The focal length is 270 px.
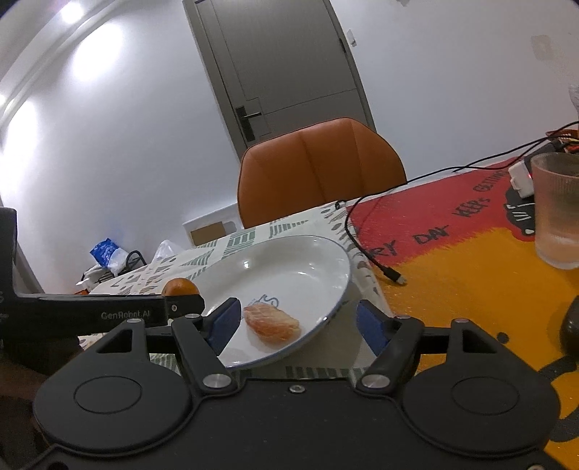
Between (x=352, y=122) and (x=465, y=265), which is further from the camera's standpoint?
(x=352, y=122)

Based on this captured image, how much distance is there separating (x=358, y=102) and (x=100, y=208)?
204.2 cm

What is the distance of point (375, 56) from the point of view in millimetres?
1107

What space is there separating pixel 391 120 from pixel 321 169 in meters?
0.818

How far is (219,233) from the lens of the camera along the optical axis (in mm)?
1768

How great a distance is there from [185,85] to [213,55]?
0.265 m

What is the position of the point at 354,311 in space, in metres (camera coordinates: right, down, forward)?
(0.051, 0.065, 0.234)

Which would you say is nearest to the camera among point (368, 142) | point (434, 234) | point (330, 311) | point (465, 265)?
point (330, 311)

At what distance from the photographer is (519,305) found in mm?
169

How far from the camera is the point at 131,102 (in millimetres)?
1434

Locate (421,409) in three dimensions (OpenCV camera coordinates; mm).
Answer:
(26, 36, 44)

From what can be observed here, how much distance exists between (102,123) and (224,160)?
102.9 centimetres

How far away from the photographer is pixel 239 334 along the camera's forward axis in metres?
0.257

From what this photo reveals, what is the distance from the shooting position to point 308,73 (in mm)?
1448

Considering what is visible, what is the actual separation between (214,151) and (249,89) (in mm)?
457

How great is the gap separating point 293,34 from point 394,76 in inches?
30.45

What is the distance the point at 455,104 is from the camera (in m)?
0.709

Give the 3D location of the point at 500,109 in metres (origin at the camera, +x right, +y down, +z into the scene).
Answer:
(0.540, -0.346, 0.503)

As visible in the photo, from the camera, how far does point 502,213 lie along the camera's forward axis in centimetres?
29.7

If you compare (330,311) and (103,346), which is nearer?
(103,346)

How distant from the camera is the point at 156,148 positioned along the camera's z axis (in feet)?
5.188

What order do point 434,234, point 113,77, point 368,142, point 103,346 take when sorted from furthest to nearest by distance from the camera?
point 113,77 > point 368,142 > point 434,234 > point 103,346

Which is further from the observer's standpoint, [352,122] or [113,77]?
[113,77]
